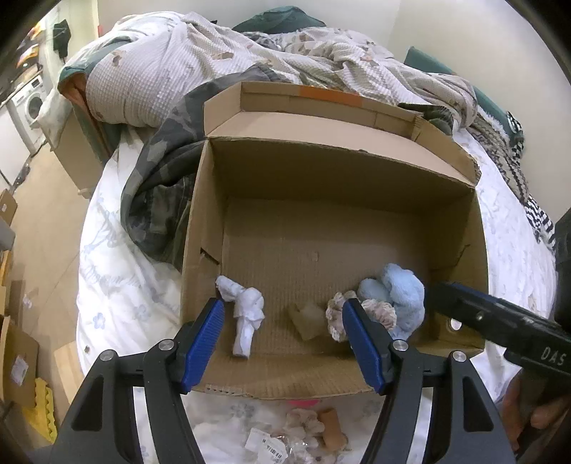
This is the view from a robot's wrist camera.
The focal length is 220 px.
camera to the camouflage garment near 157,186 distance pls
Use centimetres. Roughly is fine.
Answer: That's 23 centimetres.
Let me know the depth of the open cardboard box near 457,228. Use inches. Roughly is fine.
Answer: It's about 8 inches away.
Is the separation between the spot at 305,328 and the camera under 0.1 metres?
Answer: no
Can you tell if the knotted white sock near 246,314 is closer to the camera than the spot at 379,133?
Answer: yes
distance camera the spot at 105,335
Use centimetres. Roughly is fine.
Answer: That's 18 centimetres.
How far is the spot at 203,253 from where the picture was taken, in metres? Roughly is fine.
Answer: That's 0.16 metres.
